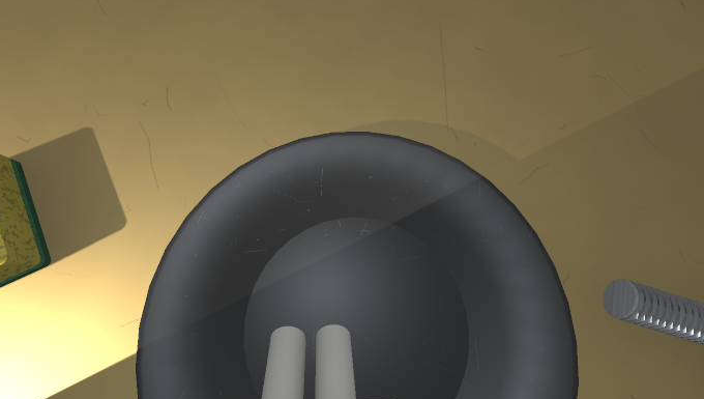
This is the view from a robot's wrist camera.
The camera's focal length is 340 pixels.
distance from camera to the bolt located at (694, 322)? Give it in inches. Close to 6.5 in.
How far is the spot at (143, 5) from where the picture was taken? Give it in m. I'd estimate 0.210 m.
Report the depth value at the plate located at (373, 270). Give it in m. Looks like 0.183 m.
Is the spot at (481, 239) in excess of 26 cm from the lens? No
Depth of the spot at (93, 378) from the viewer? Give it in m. It's roughly 0.159 m from the lens.
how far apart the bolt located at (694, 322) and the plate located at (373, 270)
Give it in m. I get 0.148 m.
